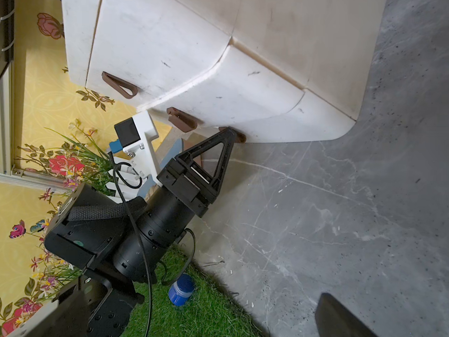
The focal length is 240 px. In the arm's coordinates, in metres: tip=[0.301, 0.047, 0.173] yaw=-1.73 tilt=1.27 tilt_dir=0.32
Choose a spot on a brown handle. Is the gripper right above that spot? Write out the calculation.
Brown handle: at (118, 84)
Spot straight below the gripper: (386, 315)
Gap right in the picture ≈ -0.095 m
Gap up in the picture ≈ 0.190 m
Picture right, in the arm's axes = (cos(yaw), sin(yaw)) = (cos(-1.73), sin(-1.73)) = (-0.159, -0.987)
Picture up, in the arm's axes = (-sin(yaw), cos(yaw)) = (0.987, -0.159)
Move = gap right × picture right + gap up × picture up = -0.095 × (-0.159, -0.987) + 0.190 × (0.987, -0.159) = (0.203, 0.064) m
Target = tip + move = (0.301, 0.047) + (0.203, 0.064) = (0.504, 0.111) m
Distance to move = √(0.203² + 0.064²) = 0.213 m
Lined up (within 0.02 m)? 0.213 ≥ 0.02, so no
